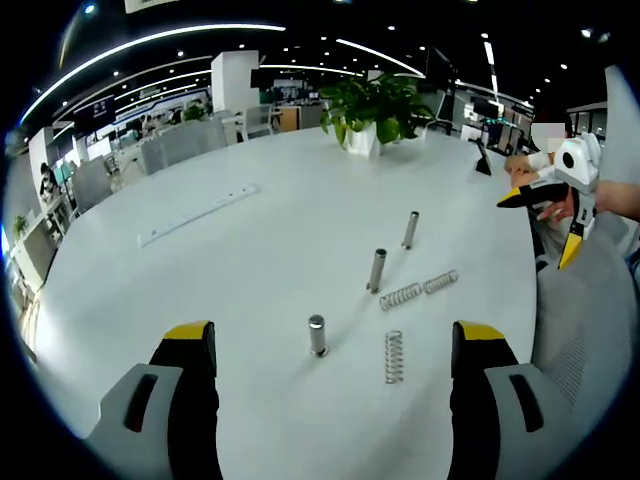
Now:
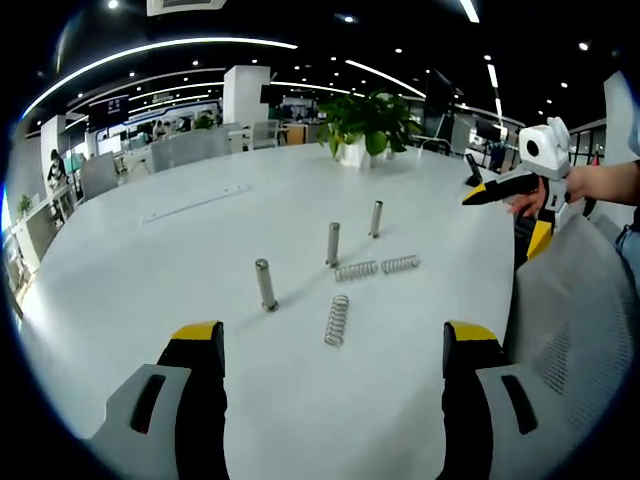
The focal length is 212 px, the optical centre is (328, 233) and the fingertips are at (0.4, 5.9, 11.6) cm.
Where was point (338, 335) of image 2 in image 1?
[397, 375]
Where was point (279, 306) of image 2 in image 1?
[329, 350]
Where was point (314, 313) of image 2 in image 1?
[368, 353]
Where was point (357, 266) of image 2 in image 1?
[401, 291]
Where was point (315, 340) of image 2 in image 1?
[375, 384]
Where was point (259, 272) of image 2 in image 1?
[311, 331]
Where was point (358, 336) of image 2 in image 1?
[415, 372]
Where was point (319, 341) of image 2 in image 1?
[379, 384]
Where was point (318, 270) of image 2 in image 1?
[360, 298]
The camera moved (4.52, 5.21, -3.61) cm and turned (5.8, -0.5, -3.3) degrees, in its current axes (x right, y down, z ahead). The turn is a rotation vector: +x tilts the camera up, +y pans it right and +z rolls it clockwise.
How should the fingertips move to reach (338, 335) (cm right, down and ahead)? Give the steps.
Same point in image 1: (397, 375)
Lens distortion: too large to triangulate
Depth ≈ 17.8 cm
Right of the camera ≈ 0.9 cm
Down from the camera ≈ 9.4 cm
Offset = (right, down, depth) - fingertips = (0.9, 9.4, 17.8) - (0.4, 5.9, 11.6) = (0.5, 3.5, 6.2) cm
Between the fingers? no
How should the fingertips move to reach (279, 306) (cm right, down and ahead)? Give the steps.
Same point in image 1: (329, 350)
Lens distortion: too large to triangulate
Depth ≈ 20.4 cm
Right of the camera ≈ -5.1 cm
Down from the camera ≈ 7.5 cm
Offset = (right, down, depth) - fingertips = (-5.1, 7.5, 20.4) - (0.4, 5.9, 11.6) = (-5.5, 1.6, 8.8) cm
Between the fingers? no
